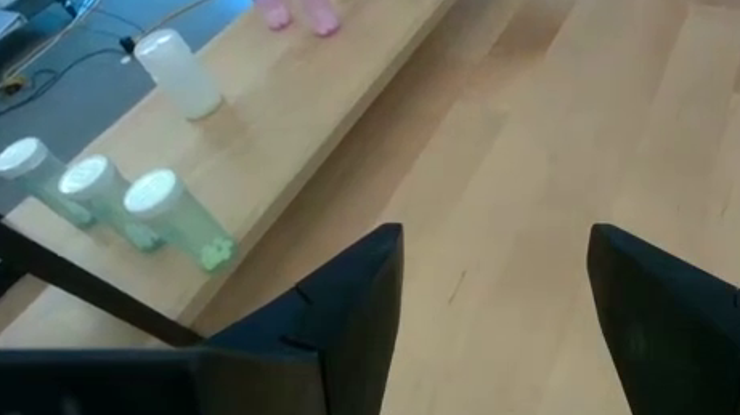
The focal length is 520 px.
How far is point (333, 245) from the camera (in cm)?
34.0
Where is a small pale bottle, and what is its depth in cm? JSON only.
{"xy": [159, 201], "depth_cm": 24.9}
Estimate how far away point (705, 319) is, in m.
0.066
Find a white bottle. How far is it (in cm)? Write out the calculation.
Location: (162, 53)
Opposite edges: (159, 89), (197, 59)
Size in pixels = √((197 - 159)² + (89 - 59)²) = 48 px
Physical size ≈ 3.5 cm
Depth = focal length × physical size / size in pixels = 520 × 3.5 / 48 = 37.9 cm
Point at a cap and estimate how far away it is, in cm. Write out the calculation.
Location: (87, 177)
Opposite edges: (60, 192), (113, 165)
Size in pixels = √((113 - 60)² + (192 - 165)²) = 59 px
Physical size ≈ 3.0 cm
Depth = focal length × physical size / size in pixels = 520 × 3.0 / 59 = 26.4 cm
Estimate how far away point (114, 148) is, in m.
0.389
